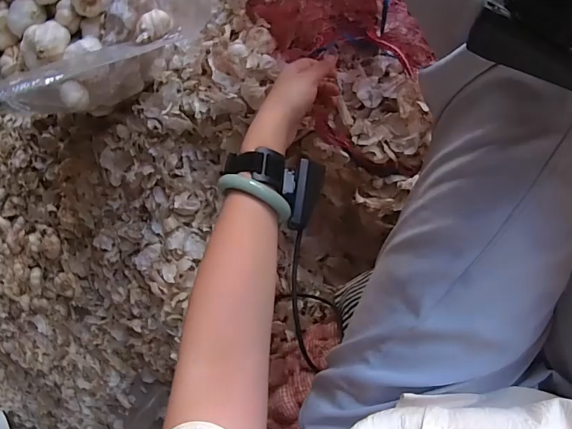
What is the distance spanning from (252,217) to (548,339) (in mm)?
281

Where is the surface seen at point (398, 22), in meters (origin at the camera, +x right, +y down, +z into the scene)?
(0.152, -0.260, 0.532)

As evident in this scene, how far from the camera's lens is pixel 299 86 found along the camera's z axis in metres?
0.43

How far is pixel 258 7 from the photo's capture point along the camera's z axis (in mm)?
614

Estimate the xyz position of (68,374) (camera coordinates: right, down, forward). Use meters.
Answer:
(-0.548, 0.406, 0.942)

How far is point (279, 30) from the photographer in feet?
2.02

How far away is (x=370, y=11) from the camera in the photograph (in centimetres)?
56.4

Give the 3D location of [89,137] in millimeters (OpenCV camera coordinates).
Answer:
(-390, -150, 788)

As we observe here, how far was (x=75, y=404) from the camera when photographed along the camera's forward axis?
0.95 metres

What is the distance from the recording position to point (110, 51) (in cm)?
40.4

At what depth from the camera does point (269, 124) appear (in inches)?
16.34

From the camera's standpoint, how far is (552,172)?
22.3 cm

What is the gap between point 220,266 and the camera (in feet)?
1.19

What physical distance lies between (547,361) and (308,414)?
0.704ft

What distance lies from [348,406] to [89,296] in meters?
0.77
